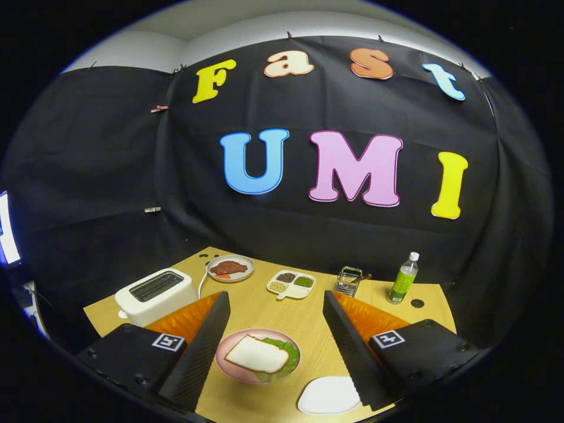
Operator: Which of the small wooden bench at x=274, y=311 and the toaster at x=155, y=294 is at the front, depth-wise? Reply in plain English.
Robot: Measured from the camera, the closer of the small wooden bench at x=274, y=311 and the toaster at x=155, y=294 is the toaster.
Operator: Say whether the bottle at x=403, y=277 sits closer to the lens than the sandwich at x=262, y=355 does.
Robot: no
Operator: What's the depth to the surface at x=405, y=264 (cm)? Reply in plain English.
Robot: Measured from the camera, the surface at x=405, y=264 is 48.1cm away.
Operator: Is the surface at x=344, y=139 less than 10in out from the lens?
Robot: no
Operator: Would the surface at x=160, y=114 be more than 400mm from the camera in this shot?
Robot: yes
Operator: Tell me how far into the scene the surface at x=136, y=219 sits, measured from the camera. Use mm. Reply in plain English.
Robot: The distance between the lens and the surface at x=136, y=219 is 828mm.
